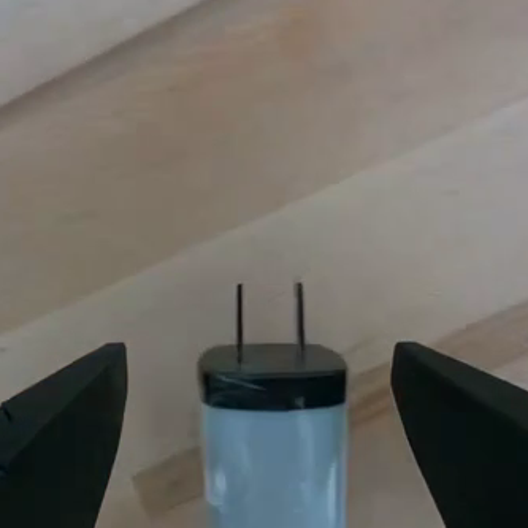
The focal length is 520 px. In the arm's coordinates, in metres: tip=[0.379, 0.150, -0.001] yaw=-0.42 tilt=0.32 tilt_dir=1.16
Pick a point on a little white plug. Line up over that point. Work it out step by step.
Little white plug: at (271, 441)
Going straight down, the gripper lands at: (264, 360)
Gap right in the image ≈ 0.000 m
Gap up in the image ≈ -0.010 m
Image right, in the arm's axes = (cos(yaw), sin(yaw)) = (cos(-0.42), sin(-0.42)) = (0.913, -0.408)
Image up, in the arm's axes = (-sin(yaw), cos(yaw)) = (0.408, 0.913)
Move = gap right × image right + gap up × image up = 0.000 × (0.913, -0.408) + (-0.010) × (0.408, 0.913) = (-0.004, -0.009) m
Target = tip + move = (0.379, 0.150) + (-0.004, -0.009) = (0.375, 0.141) m
Length of the move = √((-0.004)² + (-0.009)²) = 0.010 m
Lined up to begin with (within 0.02 m)? 0.010 < 0.02, so yes
